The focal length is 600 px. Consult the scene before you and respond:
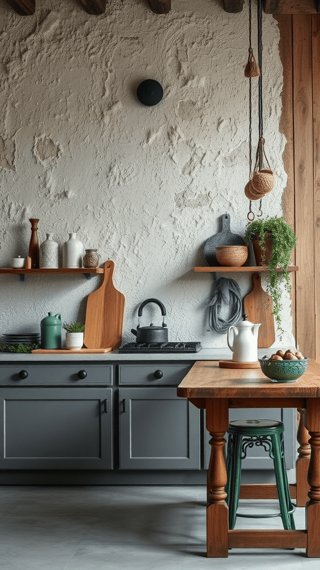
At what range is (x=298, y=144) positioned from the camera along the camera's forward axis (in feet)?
15.4

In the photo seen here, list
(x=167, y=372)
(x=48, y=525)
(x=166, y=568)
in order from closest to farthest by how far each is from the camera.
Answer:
(x=166, y=568) → (x=48, y=525) → (x=167, y=372)

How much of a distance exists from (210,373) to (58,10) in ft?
10.9

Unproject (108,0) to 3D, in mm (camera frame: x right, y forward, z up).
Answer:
(-418, 4875, 2307)

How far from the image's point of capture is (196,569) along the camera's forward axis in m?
2.76

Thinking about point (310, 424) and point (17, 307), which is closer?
point (310, 424)

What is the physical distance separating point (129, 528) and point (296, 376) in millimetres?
1294

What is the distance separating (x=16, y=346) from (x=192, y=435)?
148 cm

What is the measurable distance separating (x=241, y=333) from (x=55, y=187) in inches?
84.9

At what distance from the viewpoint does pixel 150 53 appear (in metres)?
4.82

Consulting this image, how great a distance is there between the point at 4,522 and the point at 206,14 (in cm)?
398

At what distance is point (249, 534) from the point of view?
9.58 feet

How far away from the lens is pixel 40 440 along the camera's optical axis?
164 inches

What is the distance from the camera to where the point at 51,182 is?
15.9ft

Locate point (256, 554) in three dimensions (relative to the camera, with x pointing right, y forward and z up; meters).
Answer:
(0.48, 2.95, -1.32)

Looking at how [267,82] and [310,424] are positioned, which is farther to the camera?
[267,82]

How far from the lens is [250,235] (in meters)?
4.57

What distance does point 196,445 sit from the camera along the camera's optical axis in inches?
161

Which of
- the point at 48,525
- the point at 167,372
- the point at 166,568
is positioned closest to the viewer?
the point at 166,568

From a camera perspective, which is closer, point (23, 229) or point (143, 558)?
point (143, 558)

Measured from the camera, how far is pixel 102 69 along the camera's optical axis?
4.84m

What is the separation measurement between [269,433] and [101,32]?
11.4 feet

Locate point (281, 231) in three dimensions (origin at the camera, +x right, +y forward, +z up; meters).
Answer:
(0.88, 4.36, 0.39)
